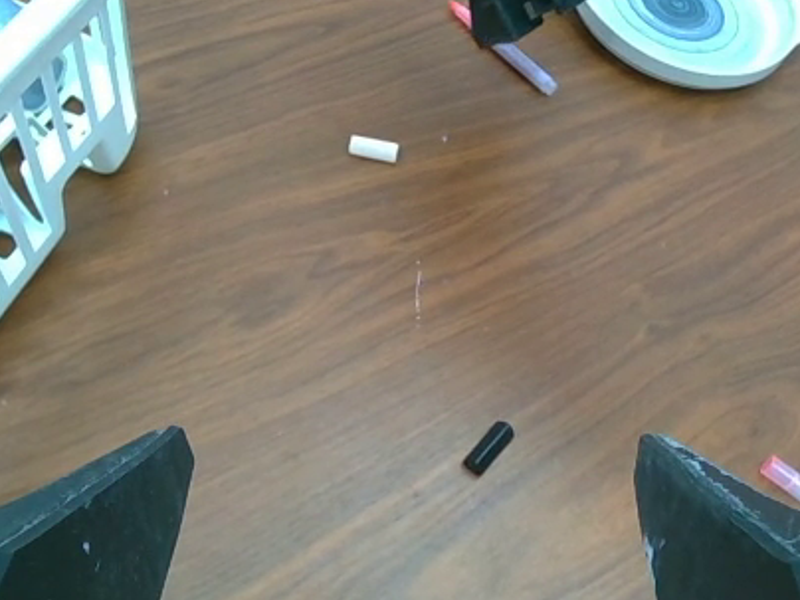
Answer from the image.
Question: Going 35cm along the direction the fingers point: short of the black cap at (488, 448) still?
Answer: No.

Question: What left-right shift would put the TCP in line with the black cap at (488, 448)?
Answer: 28mm to the right.

